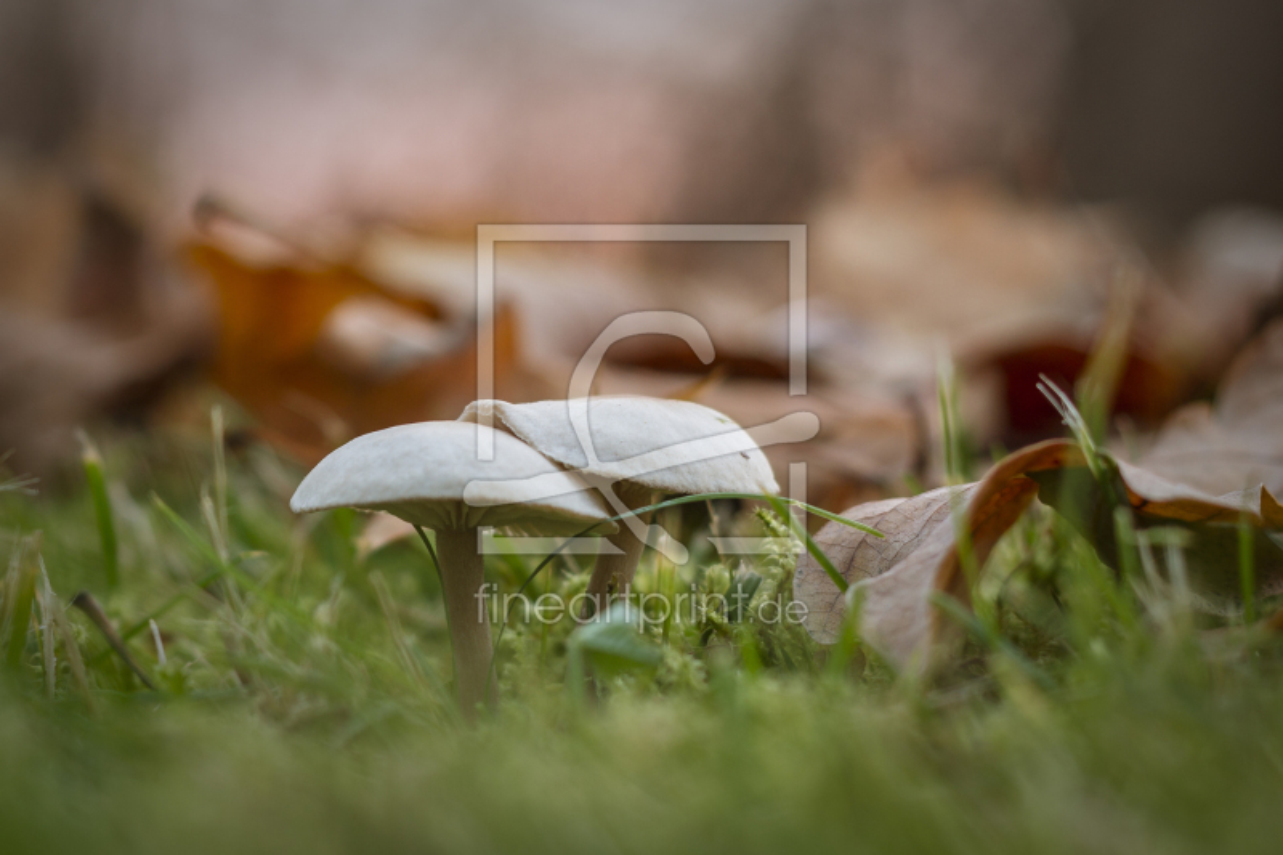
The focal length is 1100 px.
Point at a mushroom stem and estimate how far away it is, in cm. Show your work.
Pixel: (467, 616)
Opposite edges: (456, 530), (475, 714)
Apparent size = √((475 - 456)² + (714 - 530)²) = 185 px
Actual size ≈ 2.3 cm
Depth = focal length · actual size / apparent size = 1100 · 2.3 / 185 = 13.7 cm
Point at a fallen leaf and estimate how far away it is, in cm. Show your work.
Pixel: (339, 345)
Opposite edges: (220, 316), (541, 390)
Apparent size = √((541 - 220)² + (390 - 316)²) = 329 px
Actual size ≈ 7.6 cm
Depth = focal length · actual size / apparent size = 1100 · 7.6 / 329 = 25.4 cm
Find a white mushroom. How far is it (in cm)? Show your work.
Pixel: (438, 506)
Opposite edges: (358, 438), (611, 528)
Apparent size = √((611 - 358)² + (528 - 438)²) = 269 px
Actual size ≈ 3.0 cm
Depth = focal length · actual size / apparent size = 1100 · 3.0 / 269 = 12.3 cm
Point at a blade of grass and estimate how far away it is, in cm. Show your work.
Pixel: (101, 509)
Opposite edges: (82, 430), (116, 586)
Apparent size = √((116 - 82)² + (586 - 430)²) = 160 px
Actual size ≈ 2.4 cm
Depth = focal length · actual size / apparent size = 1100 · 2.4 / 160 = 16.5 cm
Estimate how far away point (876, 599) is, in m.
0.120
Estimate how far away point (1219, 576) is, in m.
0.134
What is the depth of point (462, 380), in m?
0.236
